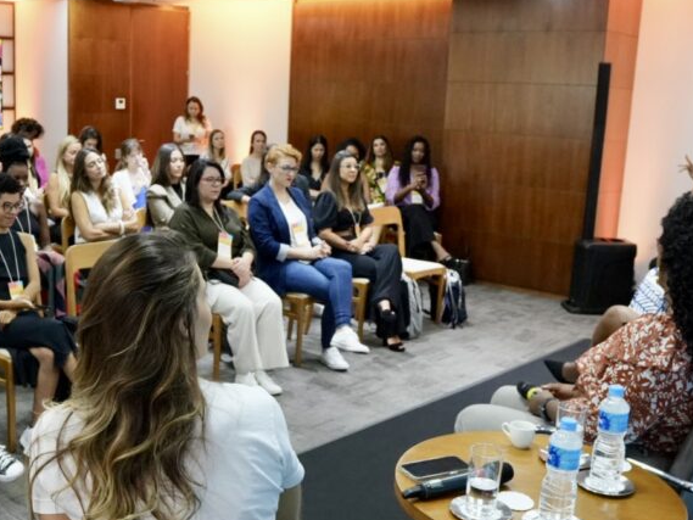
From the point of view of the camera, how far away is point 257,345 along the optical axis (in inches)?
191

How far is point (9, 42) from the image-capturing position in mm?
11521

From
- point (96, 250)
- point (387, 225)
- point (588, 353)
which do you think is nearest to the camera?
point (588, 353)

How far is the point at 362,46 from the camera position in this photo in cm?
1004

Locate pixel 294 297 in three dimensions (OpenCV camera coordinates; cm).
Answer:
(-34, 24, 545)

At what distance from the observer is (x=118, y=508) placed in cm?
134

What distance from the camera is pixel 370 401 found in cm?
486

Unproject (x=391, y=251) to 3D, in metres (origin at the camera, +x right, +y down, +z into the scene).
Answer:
(0.31, -0.06, 6.08)

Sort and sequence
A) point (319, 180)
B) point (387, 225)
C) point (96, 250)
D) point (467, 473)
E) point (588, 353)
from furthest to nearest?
point (319, 180) → point (387, 225) → point (96, 250) → point (588, 353) → point (467, 473)

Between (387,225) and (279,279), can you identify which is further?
(387,225)

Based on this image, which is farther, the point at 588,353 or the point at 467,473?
the point at 588,353

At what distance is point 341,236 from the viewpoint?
20.2 feet

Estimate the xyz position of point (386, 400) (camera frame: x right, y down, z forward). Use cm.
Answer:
(22, 80, 490)

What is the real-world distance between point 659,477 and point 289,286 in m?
3.22

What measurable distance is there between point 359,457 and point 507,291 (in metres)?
4.53

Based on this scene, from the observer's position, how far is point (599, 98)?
7.44m

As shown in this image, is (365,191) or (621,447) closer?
(621,447)

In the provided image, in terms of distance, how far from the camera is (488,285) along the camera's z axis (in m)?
8.52

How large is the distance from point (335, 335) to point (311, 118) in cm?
545

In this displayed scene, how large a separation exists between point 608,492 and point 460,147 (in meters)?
6.39

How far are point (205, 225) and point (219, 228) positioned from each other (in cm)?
12

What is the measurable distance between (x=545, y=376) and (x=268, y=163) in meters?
2.22

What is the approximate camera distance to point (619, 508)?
7.65 ft
